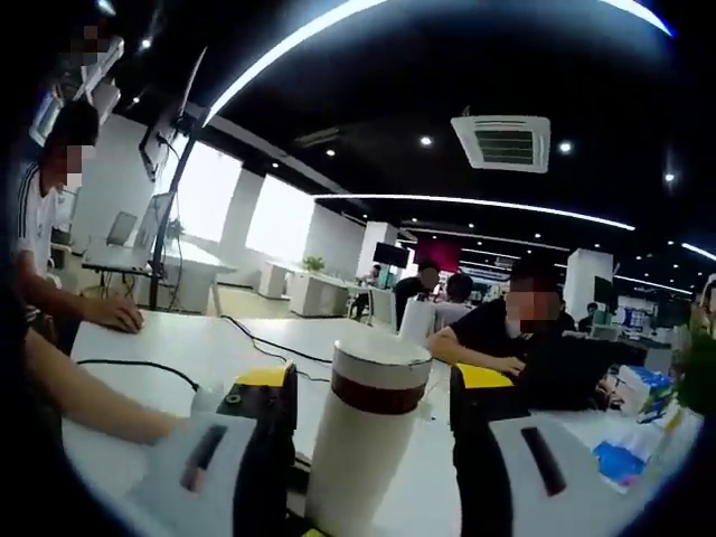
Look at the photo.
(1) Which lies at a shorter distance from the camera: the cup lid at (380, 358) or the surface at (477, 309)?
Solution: Going with the cup lid at (380, 358).
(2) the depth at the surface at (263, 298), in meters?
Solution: It's about 4.25 meters away.
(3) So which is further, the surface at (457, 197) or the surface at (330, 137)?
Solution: That would be the surface at (457, 197).
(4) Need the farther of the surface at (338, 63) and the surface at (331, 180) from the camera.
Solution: Probably the surface at (331, 180).
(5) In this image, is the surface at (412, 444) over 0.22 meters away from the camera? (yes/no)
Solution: yes
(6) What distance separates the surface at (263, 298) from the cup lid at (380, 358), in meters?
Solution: Roughly 4.70 meters in a straight line.
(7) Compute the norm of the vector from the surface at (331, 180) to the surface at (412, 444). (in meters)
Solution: Somewhere around 5.37 meters.
